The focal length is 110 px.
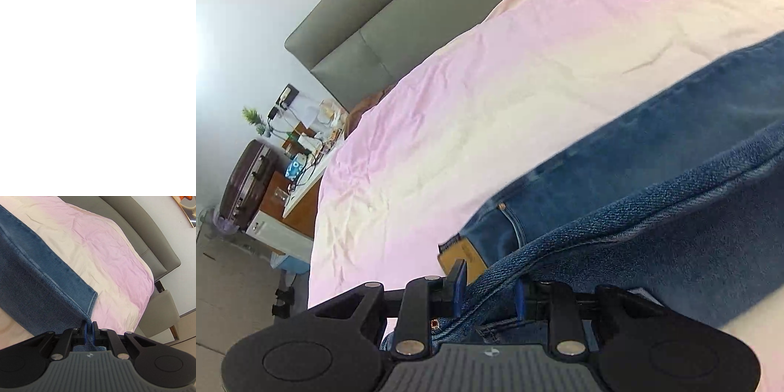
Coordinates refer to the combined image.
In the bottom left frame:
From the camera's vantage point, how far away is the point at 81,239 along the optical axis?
1.972ft

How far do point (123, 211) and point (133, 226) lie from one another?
0.19 m

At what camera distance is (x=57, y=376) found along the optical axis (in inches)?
1.52

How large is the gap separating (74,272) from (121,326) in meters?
0.32

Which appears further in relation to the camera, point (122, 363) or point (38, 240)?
point (38, 240)

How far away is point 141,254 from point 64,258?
78.4 centimetres

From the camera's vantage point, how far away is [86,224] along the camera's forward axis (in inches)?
26.50

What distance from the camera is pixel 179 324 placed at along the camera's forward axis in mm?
1236

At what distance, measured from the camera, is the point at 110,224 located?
2.614ft

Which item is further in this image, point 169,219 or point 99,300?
point 169,219

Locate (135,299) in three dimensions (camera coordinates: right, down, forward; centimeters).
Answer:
(23.9, 3.5, 68.9)

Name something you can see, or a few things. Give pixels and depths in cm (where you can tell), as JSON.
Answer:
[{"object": "jeans", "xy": [16, 271]}, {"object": "grey chair", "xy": [163, 313], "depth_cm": 90.2}]

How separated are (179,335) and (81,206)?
1.86 metres

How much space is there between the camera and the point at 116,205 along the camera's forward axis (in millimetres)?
821

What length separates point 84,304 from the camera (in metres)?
0.42

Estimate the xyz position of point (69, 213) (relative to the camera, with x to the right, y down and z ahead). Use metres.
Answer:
(-0.197, -0.597, 0.648)

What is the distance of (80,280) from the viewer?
469 mm

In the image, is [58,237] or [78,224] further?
[78,224]
